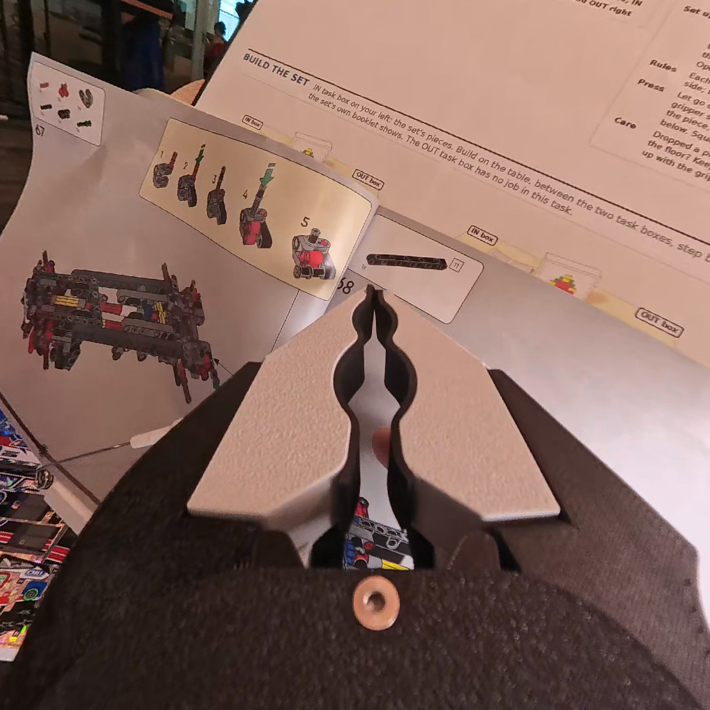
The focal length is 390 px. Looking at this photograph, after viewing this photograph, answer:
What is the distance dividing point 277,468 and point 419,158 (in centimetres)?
15.1

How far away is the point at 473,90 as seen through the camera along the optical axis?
0.165 metres

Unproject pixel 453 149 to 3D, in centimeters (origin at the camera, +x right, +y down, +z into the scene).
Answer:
(4.4, -9.2, 16.4)

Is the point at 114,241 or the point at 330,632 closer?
the point at 330,632

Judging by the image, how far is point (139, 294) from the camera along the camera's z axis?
0.204 m

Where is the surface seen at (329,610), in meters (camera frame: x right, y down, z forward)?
(-0.003, 0.031, 0.052)

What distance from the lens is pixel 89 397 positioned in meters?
0.210

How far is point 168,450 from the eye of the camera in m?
0.078

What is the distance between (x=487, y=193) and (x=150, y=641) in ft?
0.556

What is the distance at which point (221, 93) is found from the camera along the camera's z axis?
203mm

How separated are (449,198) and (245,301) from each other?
98 mm

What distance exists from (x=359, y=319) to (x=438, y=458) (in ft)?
0.180

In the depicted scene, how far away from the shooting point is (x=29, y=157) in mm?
2544

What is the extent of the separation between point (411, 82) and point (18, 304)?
25.7cm

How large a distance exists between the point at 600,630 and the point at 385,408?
0.112m

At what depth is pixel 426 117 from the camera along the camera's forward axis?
0.556ft

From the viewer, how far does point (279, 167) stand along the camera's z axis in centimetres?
15.6

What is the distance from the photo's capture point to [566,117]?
5.99 inches

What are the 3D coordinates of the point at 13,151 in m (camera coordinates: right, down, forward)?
(-2.158, -1.318, 2.549)

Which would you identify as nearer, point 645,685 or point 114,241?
point 645,685
